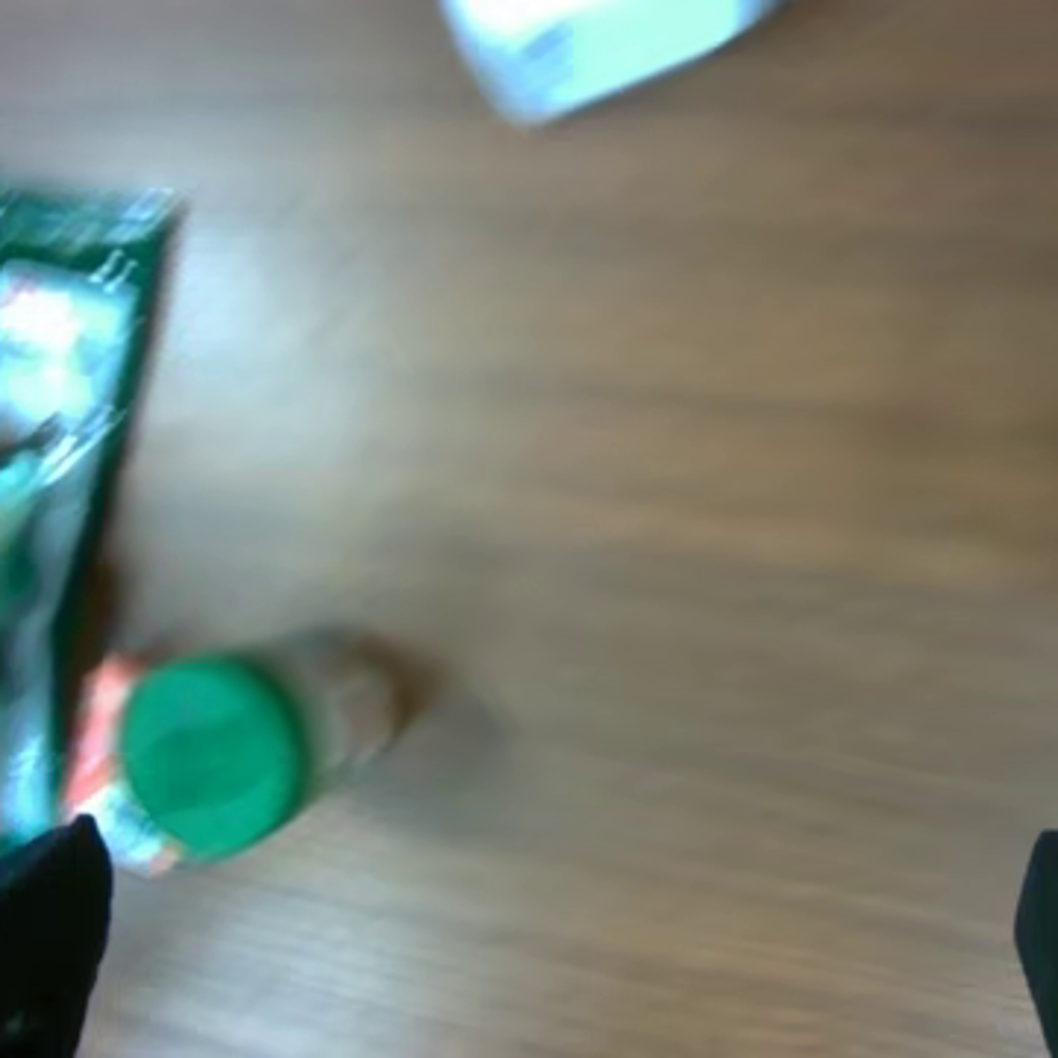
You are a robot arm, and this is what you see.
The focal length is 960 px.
Input: please estimate depth for the jar located at (224,736)
Output: 29.8 centimetres
Input: please estimate depth for the packet located at (7,283)
Output: 39.3 centimetres
Input: Jaw opening for the jar located at (224,736)?
Output: 6.0 centimetres
